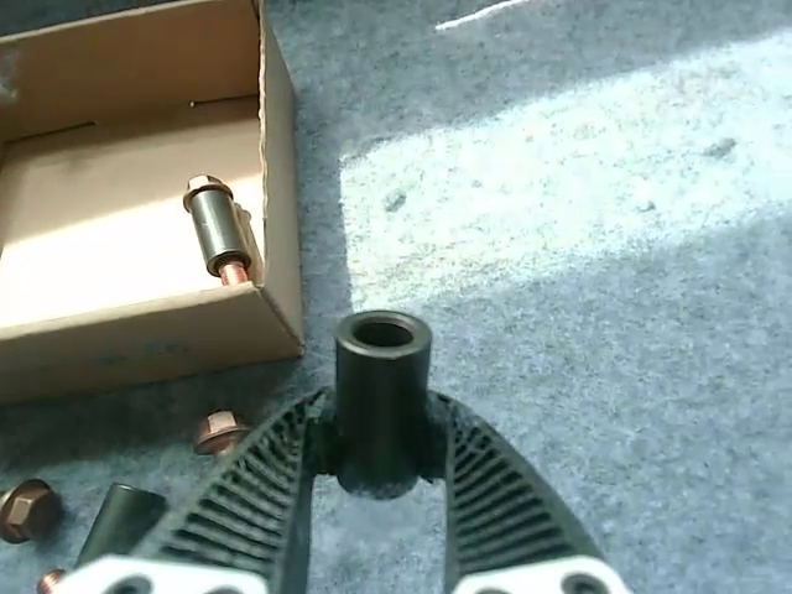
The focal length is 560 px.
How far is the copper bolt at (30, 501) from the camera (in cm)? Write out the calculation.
Actual span ≈ 1.9 cm
Opposite edges: (30, 480), (30, 538)
Apparent span = 538 − 480 = 58 px
Distance from the camera = focal length × actual span / apparent span = 560 × 1.9 / 58 = 18.3 cm
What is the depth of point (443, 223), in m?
0.24
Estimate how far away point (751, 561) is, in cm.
16.7
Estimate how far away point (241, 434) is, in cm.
19.5
